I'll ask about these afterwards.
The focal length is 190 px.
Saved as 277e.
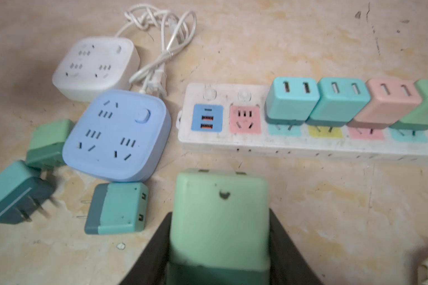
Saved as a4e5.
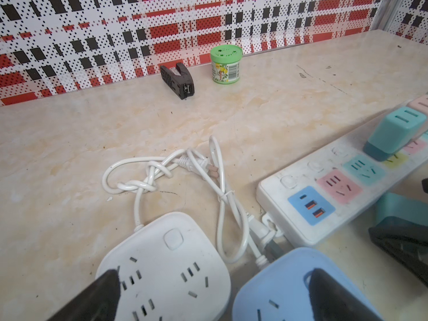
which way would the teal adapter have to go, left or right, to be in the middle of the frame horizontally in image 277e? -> Right.
